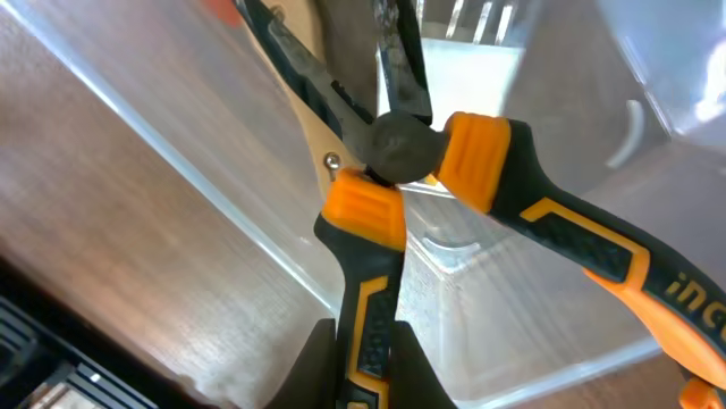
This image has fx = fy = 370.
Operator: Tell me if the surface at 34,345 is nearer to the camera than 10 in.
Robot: No
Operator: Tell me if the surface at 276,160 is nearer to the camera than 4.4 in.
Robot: No
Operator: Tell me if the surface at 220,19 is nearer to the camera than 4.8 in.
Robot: No
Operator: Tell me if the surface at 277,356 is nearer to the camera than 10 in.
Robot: No
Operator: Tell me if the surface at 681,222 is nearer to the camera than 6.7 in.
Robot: No
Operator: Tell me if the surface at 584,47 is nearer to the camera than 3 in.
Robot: No
